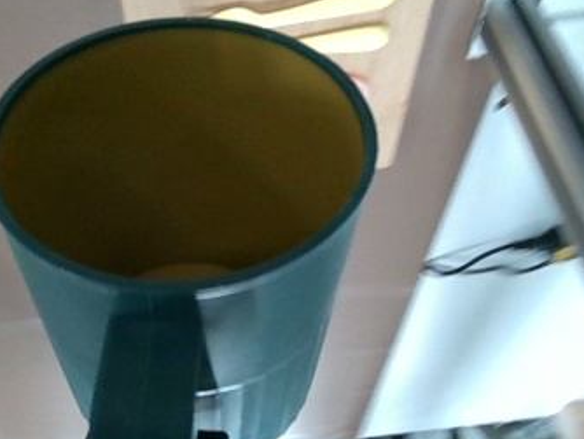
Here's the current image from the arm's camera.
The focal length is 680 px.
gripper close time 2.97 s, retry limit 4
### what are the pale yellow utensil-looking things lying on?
They are lying on a light wooden board.

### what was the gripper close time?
2.97 s

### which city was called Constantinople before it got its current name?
Istanbul was formerly called Constantinople.

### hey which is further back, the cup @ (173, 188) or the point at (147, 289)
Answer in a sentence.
Of the cup @ (173, 188) and the point at (147, 289), the camera is farther from the cup @ (173, 188).

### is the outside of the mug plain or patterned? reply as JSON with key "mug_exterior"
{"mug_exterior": "plain"}

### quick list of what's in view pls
A big green mug, a wooden board with pale yellow utensil-like items, a grey metal bar and a dark cable.

